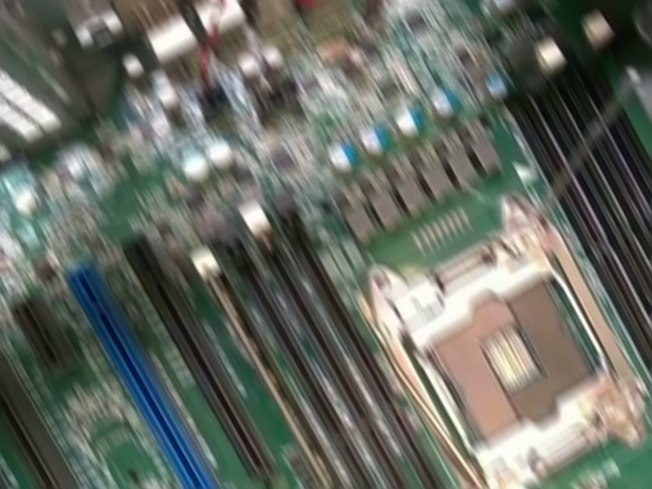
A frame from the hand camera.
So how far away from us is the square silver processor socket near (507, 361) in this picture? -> Maybe 22.4 cm.
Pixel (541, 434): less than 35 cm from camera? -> yep
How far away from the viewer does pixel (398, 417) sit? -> Somewhere near 21.4 cm.
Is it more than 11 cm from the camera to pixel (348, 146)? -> yep
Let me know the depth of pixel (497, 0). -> Around 22.7 cm.
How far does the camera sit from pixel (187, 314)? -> It's 20.5 cm away.
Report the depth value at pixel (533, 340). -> It's 22.4 cm away.
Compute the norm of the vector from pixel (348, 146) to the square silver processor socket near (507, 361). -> approx 9.7 cm
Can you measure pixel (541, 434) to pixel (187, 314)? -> Somewhere around 13.3 cm.
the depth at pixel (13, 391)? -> It's about 20.0 cm away.
